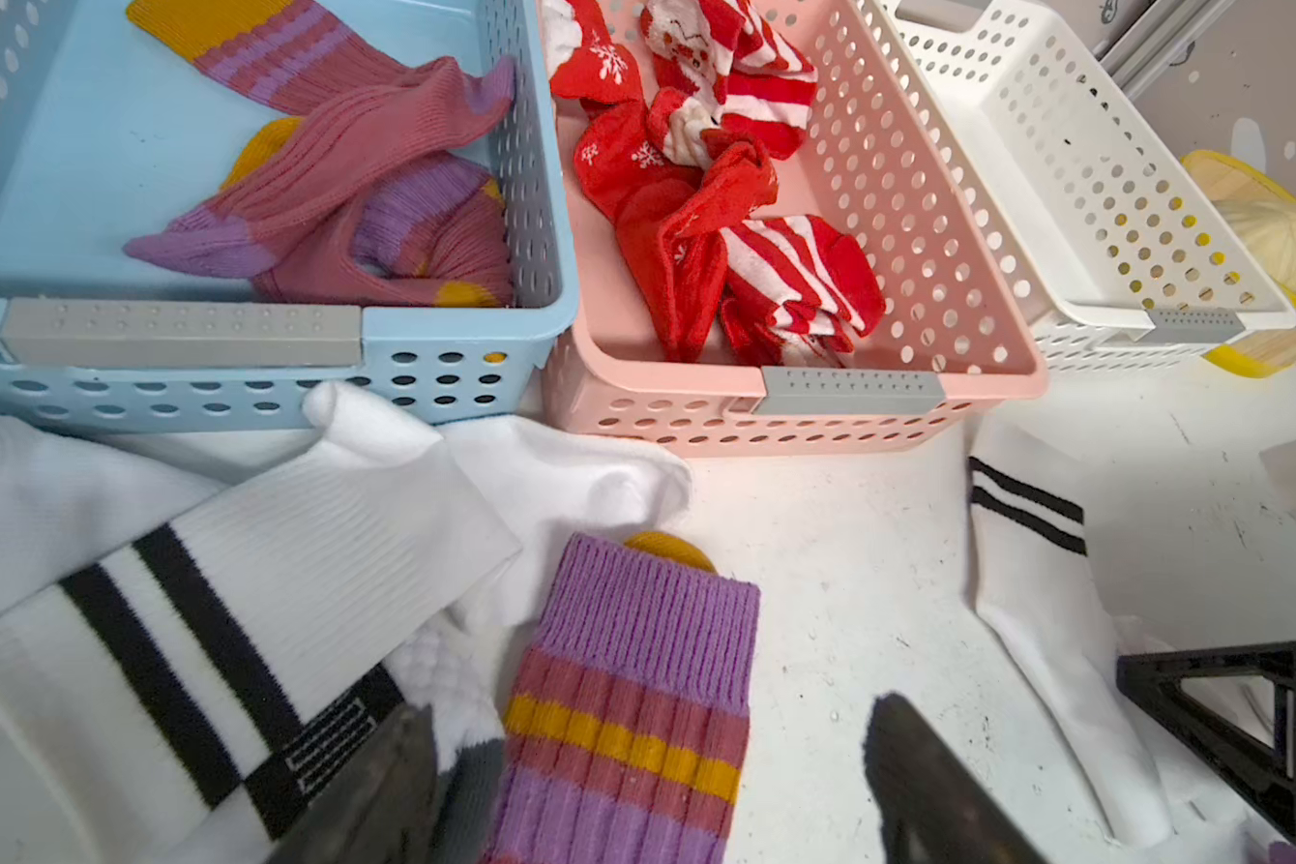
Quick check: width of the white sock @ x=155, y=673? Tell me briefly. About 0.07 m, judging by the image.
